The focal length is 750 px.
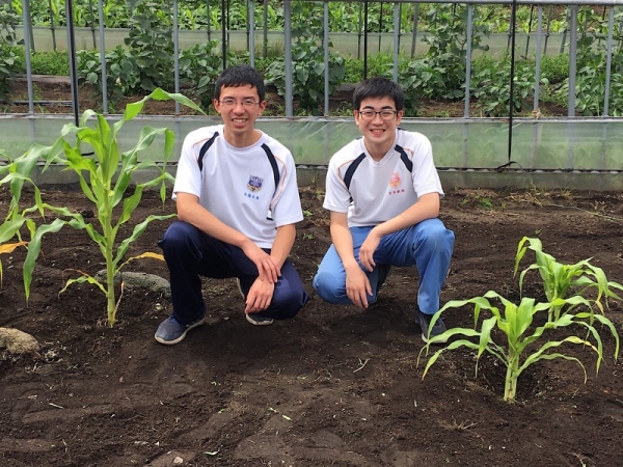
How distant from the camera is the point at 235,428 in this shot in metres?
2.79

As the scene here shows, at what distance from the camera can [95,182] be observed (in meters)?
3.37

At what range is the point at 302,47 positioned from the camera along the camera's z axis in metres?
6.60

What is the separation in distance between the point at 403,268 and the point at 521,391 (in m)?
1.41

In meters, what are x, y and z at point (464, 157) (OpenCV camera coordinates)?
(1.20, -0.60, 5.93)

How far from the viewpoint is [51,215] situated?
4.96 meters

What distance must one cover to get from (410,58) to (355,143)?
18.4ft

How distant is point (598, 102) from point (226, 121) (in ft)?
14.3

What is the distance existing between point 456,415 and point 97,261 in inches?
87.9

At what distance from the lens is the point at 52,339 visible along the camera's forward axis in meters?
3.38

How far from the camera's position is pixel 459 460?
8.58ft

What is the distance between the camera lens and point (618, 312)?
12.3ft

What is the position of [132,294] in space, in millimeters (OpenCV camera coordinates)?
(-897, 304, 3775)

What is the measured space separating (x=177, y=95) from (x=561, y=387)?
2.05 m

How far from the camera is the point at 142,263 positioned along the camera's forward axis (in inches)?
166

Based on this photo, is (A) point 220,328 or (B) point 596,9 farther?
(B) point 596,9

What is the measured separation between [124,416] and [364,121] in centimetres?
165

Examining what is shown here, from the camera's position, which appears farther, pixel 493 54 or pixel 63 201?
pixel 493 54

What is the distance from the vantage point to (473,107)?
291 inches

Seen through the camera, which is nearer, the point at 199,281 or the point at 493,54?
the point at 199,281

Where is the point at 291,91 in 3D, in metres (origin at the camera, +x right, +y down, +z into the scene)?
(-0.16, -1.11, 5.91)

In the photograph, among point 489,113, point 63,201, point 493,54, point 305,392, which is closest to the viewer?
point 305,392

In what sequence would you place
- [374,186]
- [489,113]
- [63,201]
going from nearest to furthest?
[374,186]
[63,201]
[489,113]
